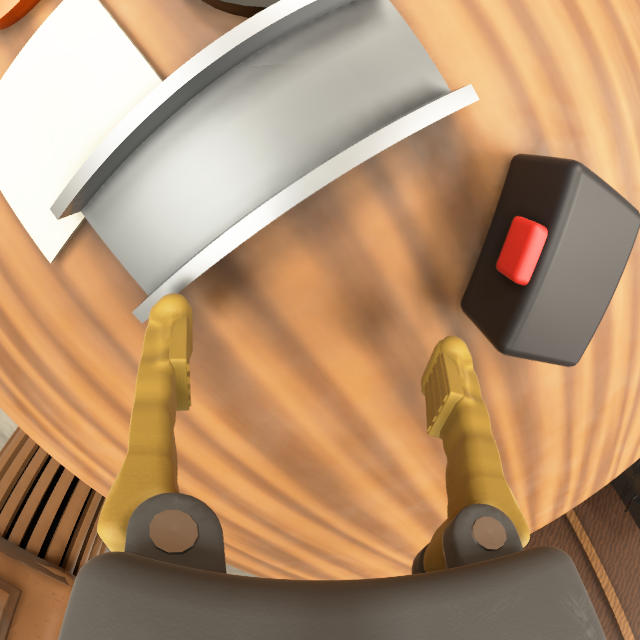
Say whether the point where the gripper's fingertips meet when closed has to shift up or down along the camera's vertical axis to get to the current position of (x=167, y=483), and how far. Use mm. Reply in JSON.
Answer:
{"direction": "down", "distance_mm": 24}

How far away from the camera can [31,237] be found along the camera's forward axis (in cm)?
13.2

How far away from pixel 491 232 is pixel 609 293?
68 millimetres

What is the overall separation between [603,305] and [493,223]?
0.228 feet

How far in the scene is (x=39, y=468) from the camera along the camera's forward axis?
38.1 cm

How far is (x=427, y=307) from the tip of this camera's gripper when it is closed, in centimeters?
6.9

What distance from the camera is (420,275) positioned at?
0.159m

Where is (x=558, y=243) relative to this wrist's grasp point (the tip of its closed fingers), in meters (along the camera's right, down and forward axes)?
(0.094, -0.040, -0.034)

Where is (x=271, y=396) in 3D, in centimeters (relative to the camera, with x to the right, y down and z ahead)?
(-2.9, 4.6, 19.0)

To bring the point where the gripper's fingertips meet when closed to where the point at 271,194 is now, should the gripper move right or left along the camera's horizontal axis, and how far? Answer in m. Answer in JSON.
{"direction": "left", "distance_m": 0.018}

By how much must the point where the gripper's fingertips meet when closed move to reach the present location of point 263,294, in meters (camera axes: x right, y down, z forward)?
(-0.026, -0.023, 0.024)

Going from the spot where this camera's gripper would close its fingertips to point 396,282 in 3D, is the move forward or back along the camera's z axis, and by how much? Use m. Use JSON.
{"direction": "forward", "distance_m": 0.024}

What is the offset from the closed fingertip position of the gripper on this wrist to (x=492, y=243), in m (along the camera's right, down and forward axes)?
(0.085, -0.047, 0.004)

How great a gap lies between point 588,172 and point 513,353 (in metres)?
0.083

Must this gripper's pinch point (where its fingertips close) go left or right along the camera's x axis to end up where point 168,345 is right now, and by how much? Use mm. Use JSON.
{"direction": "left", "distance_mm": 46}

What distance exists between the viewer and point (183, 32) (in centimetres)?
9.6

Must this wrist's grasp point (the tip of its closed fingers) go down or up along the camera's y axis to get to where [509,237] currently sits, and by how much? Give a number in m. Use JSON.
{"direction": "up", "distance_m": 0.044}

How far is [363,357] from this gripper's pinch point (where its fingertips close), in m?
0.053

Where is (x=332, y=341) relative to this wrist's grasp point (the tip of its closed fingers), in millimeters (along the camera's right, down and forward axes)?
(9, 1, 39)

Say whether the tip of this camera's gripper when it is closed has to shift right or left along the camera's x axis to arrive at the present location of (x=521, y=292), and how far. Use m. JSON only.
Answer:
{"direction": "right", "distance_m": 0.084}
